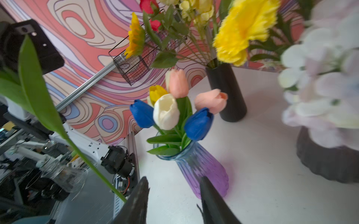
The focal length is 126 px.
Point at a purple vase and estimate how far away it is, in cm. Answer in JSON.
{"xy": [202, 163], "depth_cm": 28.3}
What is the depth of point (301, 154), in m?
0.270
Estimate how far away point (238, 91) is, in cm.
42.4
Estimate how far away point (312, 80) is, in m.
0.103
